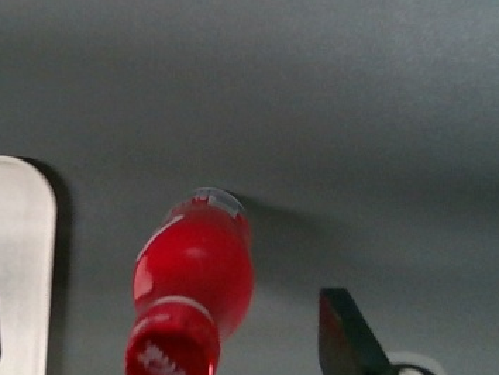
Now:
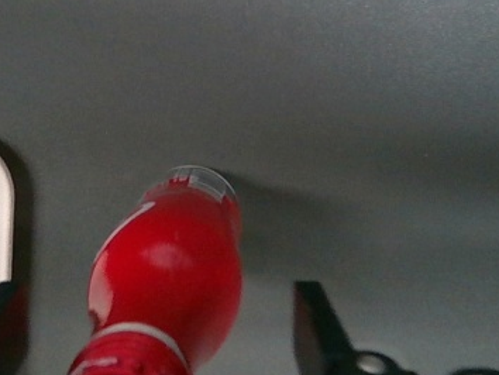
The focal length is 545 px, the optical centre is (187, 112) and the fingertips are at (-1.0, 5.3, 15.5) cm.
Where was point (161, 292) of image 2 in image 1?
[194, 277]
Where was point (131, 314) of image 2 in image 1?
[175, 290]
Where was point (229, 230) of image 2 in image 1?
[242, 240]
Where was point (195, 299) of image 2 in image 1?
[219, 286]
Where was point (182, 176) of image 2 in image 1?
[202, 197]
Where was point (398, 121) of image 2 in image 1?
[387, 153]
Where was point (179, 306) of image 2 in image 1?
[208, 288]
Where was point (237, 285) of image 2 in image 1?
[250, 281]
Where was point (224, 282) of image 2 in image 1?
[240, 278]
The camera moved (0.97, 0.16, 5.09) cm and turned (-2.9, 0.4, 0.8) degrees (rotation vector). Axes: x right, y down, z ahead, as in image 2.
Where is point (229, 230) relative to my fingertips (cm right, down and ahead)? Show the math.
Match in image 1: (242, 240)
Lens distortion: small
With the camera's turn undone = (242, 240) rotated by (2.9, -0.4, -0.8) degrees = (239, 210)
Disparity in y = 210 - 230 = -20 px
Pixels from centre = 210 - 112 = 98 px
Depth = (focal length * move down - pixels from centre * move ahead) / disparity = (545 * 0.16 - 98 * 5.09) / (-20) = (87.2 - 498.82) / (-20) = -411.62 / (-20) = 20.6 cm
Right of the camera = (x - centre x) * depth / focal length = (229 - 187) * 20.6 / 545 = 1.6 cm
Down from the camera = (y - centre y) * depth / focal length = (230 - 112) * 20.6 / 545 = 4.5 cm
From the fingertips = (right, down, depth) - fingertips = (1.6, 4.5, 20.6) - (-1.0, 5.3, 15.5) = (2.6, -0.8, 5.1) cm
Between the fingers? no
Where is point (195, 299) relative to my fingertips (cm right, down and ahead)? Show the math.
Match in image 1: (219, 286)
Lens distortion: small
With the camera's turn undone = (219, 286) rotated by (2.9, -0.4, -0.8) degrees = (217, 256)
Disparity in y = 256 - 299 = -43 px
Pixels from centre = 256 - 112 = 144 px
Depth = (focal length * move down - pixels from centre * move ahead) / disparity = (545 * 0.16 - 144 * 5.09) / (-43) = (87.2 - 732.96) / (-43) = -645.76 / (-43) = 15.0 cm
Right of the camera = (x - centre x) * depth / focal length = (195 - 187) * 15.0 / 545 = 0.2 cm
Down from the camera = (y - centre y) * depth / focal length = (299 - 112) * 15.0 / 545 = 5.1 cm
From the fingertips = (right, down, depth) - fingertips = (0.2, 5.1, 15.0) - (-1.0, 5.3, 15.5) = (1.2, -0.2, -0.5) cm
Between the fingers? yes
